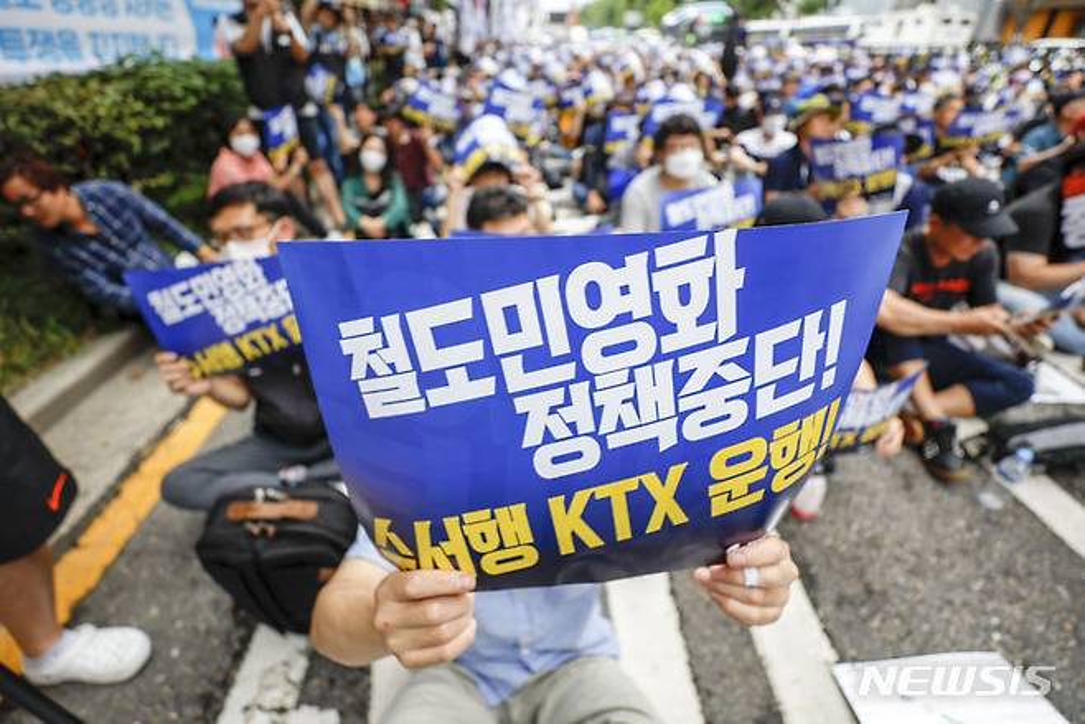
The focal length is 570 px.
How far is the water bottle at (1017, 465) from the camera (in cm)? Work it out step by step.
Endpoints: (997, 476), (1034, 451)
Actual size ≈ 21.3 cm
Size in pixels = √((1034 − 997)² + (476 − 451)²) = 45 px
Distance = focal length × actual size / size in pixels = 570 × 21.3 / 45 = 269.8 cm
